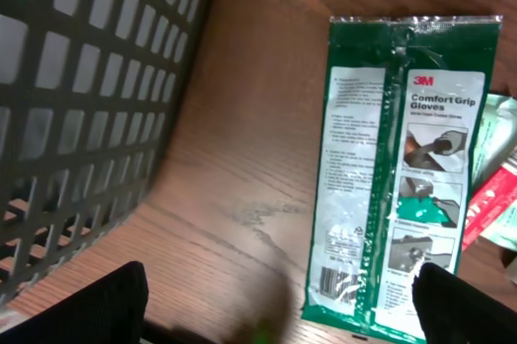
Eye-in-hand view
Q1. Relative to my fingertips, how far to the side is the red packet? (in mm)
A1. 193 mm to the right, more or less.

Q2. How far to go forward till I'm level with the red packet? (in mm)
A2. Still 157 mm.

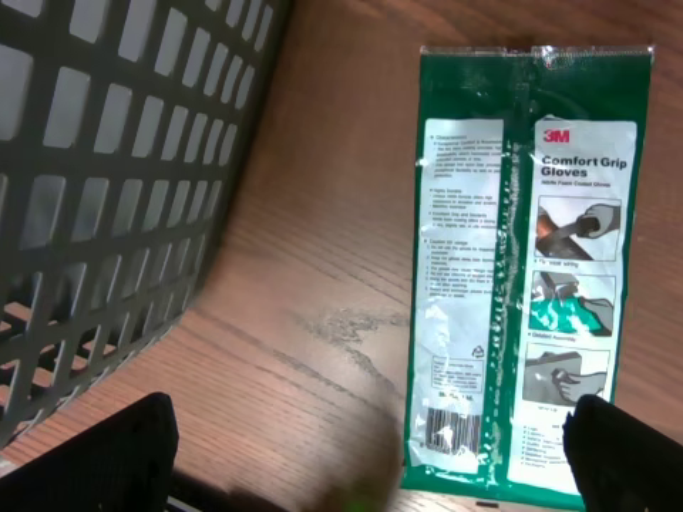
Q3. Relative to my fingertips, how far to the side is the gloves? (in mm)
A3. 101 mm to the right, more or less.

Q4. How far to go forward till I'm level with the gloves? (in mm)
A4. Still 184 mm.

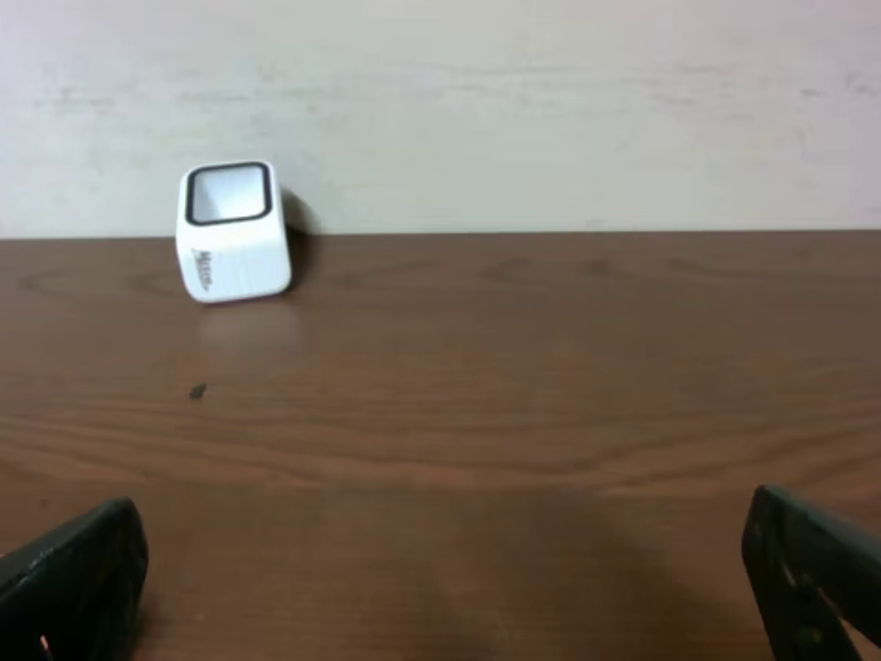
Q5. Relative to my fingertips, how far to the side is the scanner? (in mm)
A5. 162 mm to the left, more or less.

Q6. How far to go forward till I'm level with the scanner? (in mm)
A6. Still 390 mm.

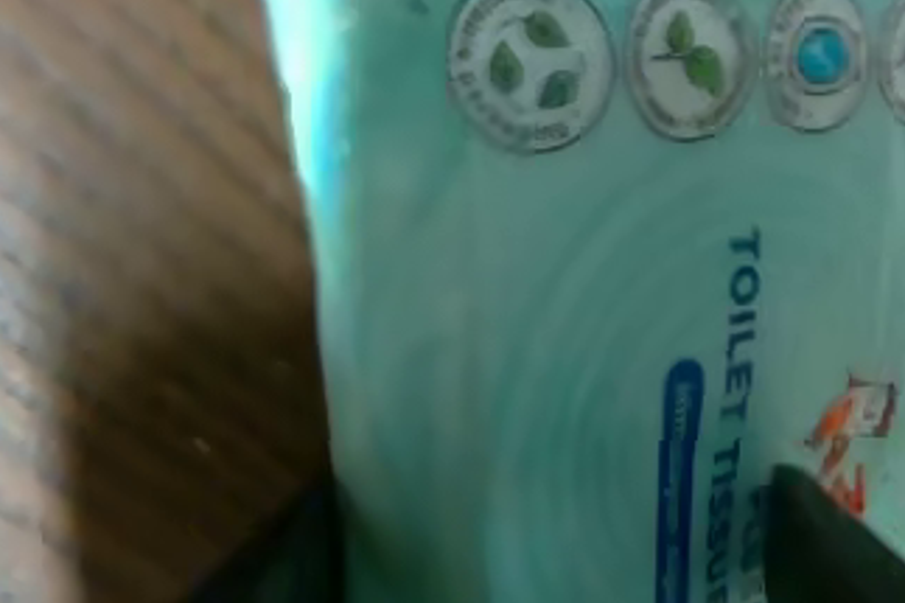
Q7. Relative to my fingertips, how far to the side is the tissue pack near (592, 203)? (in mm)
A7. 6 mm to the right, more or less.

